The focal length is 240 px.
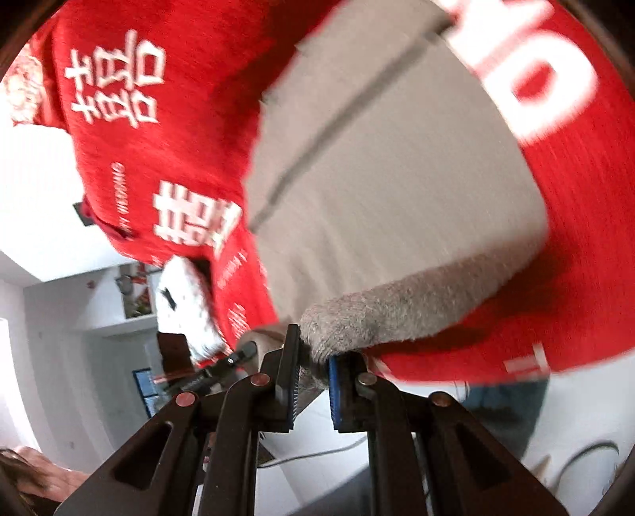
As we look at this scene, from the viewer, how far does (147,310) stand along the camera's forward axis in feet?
8.222

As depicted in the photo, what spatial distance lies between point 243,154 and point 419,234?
19.24 inches

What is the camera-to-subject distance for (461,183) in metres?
0.135

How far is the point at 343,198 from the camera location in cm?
23.3

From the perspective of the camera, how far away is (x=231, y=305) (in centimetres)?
77.8

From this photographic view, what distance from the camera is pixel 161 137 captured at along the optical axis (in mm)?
421

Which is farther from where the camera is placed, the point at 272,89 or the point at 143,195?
the point at 143,195

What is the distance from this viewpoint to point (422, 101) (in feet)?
0.462

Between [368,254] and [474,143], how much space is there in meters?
0.134

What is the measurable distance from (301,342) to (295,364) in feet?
0.053

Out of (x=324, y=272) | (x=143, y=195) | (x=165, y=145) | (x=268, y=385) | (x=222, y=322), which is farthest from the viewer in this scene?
(x=222, y=322)

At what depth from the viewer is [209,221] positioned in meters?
0.795

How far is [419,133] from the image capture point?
0.152 m

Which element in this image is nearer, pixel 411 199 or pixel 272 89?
pixel 411 199

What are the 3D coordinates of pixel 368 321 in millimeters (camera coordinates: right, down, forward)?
(25, 22, 103)

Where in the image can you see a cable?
(318, 454)

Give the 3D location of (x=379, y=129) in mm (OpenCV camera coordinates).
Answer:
(60, -122, 181)

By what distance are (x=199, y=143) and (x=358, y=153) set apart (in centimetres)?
42.4
